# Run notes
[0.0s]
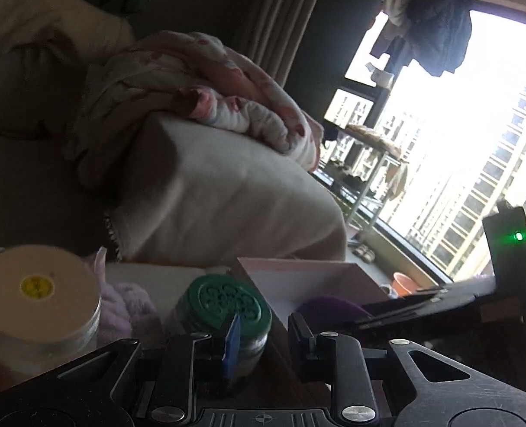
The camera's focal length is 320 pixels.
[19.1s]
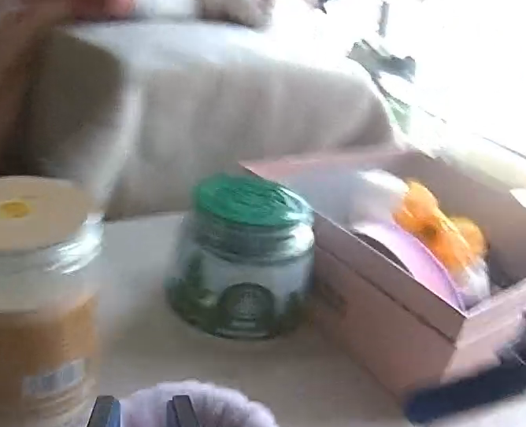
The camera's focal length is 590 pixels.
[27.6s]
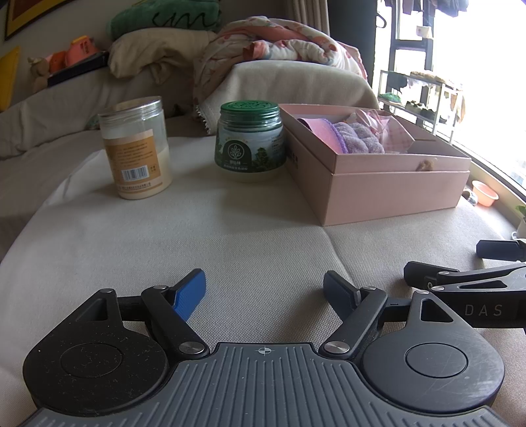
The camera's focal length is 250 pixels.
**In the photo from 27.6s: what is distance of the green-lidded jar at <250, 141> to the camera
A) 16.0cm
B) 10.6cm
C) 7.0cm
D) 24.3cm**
D) 24.3cm

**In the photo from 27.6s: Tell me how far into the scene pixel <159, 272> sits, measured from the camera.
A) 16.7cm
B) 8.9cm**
A) 16.7cm

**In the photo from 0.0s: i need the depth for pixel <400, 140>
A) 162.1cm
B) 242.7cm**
B) 242.7cm

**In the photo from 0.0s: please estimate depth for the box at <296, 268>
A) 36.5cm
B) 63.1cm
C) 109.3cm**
A) 36.5cm

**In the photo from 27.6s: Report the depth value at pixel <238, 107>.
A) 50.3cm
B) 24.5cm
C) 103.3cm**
B) 24.5cm

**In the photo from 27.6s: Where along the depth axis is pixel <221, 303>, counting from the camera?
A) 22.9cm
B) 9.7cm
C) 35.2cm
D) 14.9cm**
D) 14.9cm

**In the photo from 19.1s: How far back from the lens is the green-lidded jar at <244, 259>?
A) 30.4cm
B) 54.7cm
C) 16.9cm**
A) 30.4cm

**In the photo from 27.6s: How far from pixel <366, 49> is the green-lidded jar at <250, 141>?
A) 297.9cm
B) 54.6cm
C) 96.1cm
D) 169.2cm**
C) 96.1cm

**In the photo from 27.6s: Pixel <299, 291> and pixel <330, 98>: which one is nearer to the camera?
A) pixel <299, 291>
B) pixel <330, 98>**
A) pixel <299, 291>

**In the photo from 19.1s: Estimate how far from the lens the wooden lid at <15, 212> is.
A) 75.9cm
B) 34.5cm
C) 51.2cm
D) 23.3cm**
D) 23.3cm

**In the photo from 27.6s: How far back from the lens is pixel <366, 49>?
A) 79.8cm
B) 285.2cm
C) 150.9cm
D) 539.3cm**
A) 79.8cm

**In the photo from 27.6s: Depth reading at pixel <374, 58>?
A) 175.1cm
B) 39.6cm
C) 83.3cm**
C) 83.3cm

